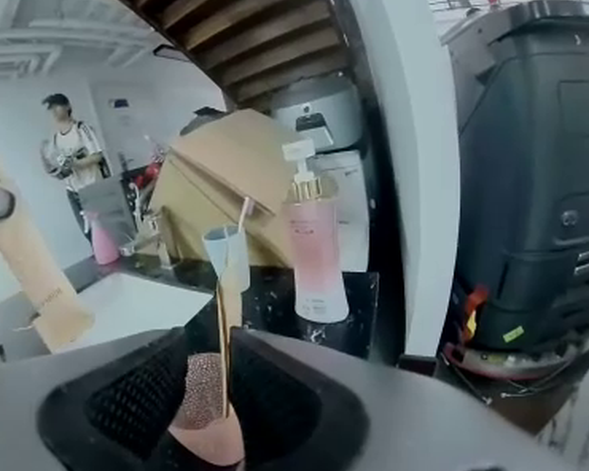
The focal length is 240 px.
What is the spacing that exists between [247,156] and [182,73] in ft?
11.941

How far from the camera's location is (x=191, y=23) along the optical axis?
1370mm

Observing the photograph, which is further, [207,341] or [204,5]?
[204,5]

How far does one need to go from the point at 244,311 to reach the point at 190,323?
100mm

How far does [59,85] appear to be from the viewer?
141.0cm

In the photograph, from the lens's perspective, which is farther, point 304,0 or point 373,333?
point 304,0

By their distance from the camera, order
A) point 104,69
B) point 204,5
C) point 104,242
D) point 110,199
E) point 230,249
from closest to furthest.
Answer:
point 230,249, point 104,242, point 110,199, point 204,5, point 104,69

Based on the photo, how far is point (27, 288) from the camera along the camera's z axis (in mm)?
114

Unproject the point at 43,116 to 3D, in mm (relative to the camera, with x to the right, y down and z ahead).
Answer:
(-2411, -1175, 1332)

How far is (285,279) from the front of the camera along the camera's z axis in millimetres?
500

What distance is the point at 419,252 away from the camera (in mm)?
662

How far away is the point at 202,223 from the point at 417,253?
592mm

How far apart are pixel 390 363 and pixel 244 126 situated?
3.120ft

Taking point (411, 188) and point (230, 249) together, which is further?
point (411, 188)

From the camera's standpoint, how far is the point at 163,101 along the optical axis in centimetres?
274.2

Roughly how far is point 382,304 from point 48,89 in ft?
11.026

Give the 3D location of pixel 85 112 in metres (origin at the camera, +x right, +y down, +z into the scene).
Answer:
(-2.240, -1.379, 1.753)

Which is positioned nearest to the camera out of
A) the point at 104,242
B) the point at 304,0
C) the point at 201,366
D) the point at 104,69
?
the point at 201,366

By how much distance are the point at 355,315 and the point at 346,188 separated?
730mm

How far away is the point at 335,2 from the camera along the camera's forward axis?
56.81 inches

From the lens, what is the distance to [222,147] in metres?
0.503

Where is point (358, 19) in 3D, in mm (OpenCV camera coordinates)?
(654, -1668, 1568)

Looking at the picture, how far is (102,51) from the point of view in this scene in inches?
68.34
